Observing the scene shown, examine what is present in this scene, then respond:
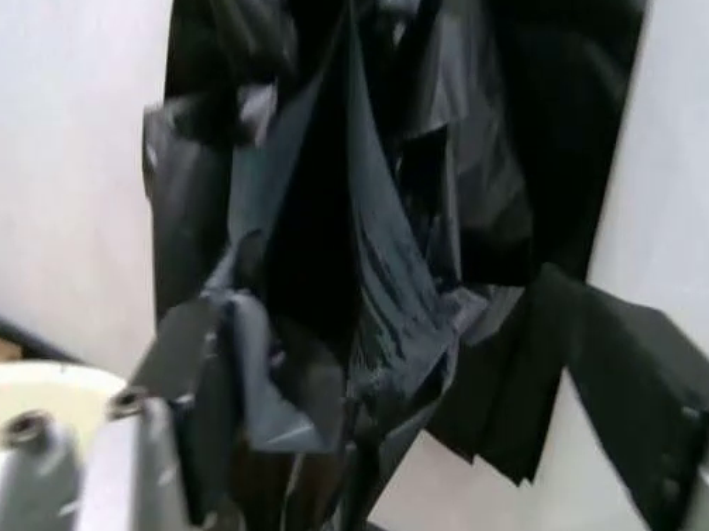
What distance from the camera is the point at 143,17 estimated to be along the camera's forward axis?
16.43 inches

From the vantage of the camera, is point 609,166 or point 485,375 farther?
point 485,375

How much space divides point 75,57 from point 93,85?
28mm

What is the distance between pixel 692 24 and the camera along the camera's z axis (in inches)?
10.37

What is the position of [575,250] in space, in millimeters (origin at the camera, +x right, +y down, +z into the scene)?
(133, -7, 277)

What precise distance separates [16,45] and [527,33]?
1.735ft

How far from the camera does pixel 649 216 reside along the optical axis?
299mm

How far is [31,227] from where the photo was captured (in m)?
0.585

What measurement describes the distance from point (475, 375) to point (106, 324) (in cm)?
47.8

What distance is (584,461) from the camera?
1.204 ft

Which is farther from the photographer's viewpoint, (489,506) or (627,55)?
(489,506)

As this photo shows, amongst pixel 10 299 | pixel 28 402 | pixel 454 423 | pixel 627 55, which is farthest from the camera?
pixel 10 299

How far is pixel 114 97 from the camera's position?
460mm

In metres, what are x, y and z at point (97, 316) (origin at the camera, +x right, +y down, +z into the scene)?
(-0.334, 0.050, 0.584)

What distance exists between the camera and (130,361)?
0.585 m

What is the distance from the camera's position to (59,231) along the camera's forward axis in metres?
0.563

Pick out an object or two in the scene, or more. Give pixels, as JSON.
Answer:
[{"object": "crinkled garbage bag", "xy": [343, 269]}]

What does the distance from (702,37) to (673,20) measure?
0.057 ft
